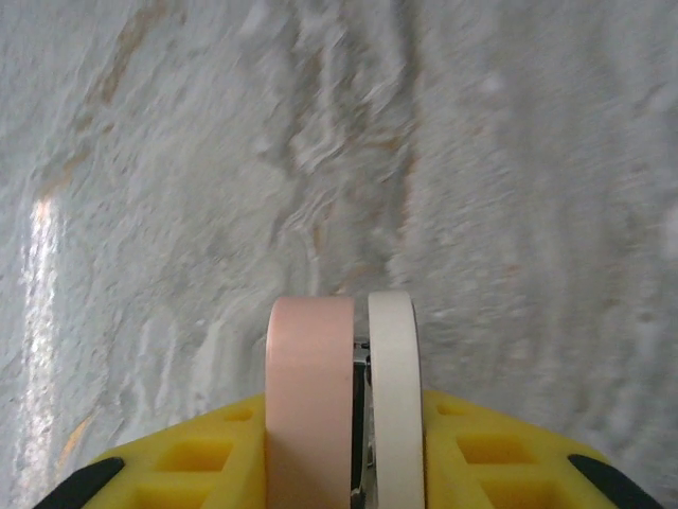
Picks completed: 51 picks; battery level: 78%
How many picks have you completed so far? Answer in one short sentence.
I have completed 51 picks so far.
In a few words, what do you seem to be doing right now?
gripping and moving an object
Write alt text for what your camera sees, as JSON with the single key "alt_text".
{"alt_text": "Yellow gripper fingers hold a two-part item with rounded ends, one side pink and the other off-white, above a grey marbled surface."}
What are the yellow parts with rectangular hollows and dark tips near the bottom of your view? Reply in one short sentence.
They are the fingers of your gripper.
distance from camera to the surface at (612, 156)? No need to be exact.
The surface at (612, 156) sits about 20 cm away.
i need the depth for the stapler at pixel (310, 403)
No need to be exact.
The depth is 7 cm.
Camera distance of the surface at (568, 341)? No need to be exact.
The depth is 18 cm.
